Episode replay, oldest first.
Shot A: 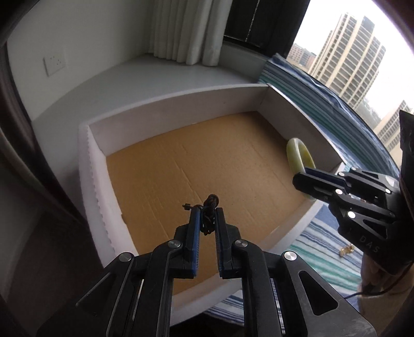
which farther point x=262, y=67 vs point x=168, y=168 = point x=262, y=67
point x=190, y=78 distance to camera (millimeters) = 520
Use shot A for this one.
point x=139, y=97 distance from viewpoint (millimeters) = 413
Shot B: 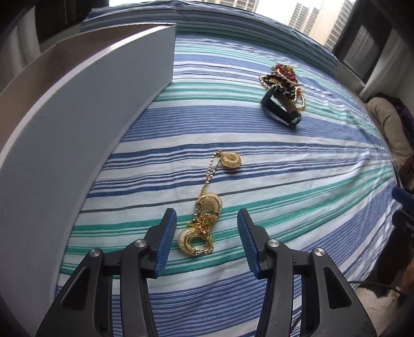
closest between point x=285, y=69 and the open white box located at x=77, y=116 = open white box located at x=77, y=116
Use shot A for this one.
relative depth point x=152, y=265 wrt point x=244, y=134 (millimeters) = -324
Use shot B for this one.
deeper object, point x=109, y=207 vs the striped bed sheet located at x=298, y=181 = striped bed sheet located at x=298, y=181
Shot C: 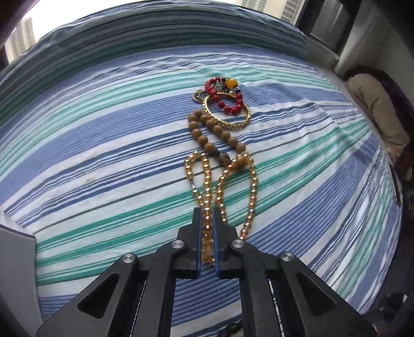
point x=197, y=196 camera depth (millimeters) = 147
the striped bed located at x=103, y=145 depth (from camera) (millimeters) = 156
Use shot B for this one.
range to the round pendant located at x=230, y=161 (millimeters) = 163
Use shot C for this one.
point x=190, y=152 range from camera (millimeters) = 168
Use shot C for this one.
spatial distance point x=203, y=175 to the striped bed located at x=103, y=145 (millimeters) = 121
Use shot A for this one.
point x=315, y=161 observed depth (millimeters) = 347
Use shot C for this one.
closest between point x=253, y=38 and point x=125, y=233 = point x=125, y=233
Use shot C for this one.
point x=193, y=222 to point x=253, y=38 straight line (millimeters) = 536
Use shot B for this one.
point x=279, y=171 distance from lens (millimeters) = 173
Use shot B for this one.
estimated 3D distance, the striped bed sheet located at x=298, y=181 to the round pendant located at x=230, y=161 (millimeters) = 89
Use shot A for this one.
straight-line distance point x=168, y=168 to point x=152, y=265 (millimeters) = 244
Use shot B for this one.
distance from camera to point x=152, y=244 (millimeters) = 77
